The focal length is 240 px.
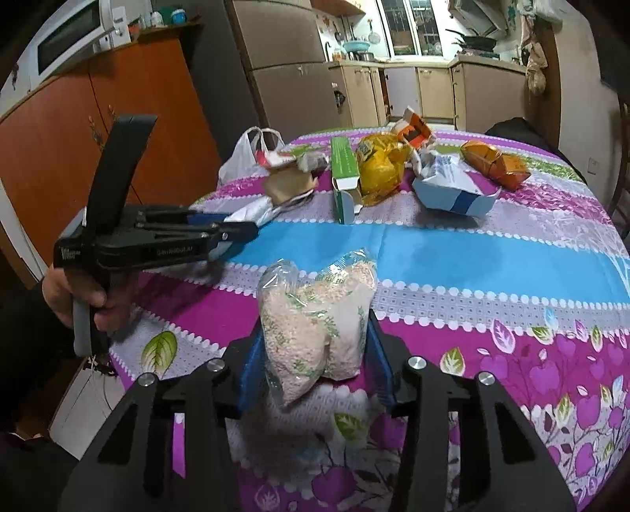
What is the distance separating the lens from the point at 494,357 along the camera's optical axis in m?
0.096

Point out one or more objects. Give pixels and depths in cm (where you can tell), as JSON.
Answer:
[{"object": "fridge", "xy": [284, 63], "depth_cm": 73.5}, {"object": "orange cabinet", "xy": [99, 130]}, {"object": "orange wrapper", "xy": [494, 164], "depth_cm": 19.4}]

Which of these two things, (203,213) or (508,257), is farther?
(203,213)

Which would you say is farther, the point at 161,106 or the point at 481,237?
the point at 161,106

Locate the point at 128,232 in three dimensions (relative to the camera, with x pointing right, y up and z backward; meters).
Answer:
(-0.125, 0.018, -0.123)

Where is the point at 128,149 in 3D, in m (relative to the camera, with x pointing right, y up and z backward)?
(-0.115, 0.067, -0.102)

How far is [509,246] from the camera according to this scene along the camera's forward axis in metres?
0.147

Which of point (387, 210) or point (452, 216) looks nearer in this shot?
point (452, 216)

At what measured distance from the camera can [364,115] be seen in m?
1.711

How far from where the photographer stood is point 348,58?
208.0 centimetres

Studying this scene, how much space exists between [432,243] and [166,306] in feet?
0.759

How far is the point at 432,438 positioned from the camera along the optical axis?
4.4 centimetres

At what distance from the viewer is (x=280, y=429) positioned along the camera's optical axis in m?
0.098

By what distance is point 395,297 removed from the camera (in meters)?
0.144

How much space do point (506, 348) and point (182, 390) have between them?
15.5cm

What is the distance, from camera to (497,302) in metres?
0.119

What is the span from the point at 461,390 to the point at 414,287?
87 millimetres

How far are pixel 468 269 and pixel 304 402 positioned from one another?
0.134m
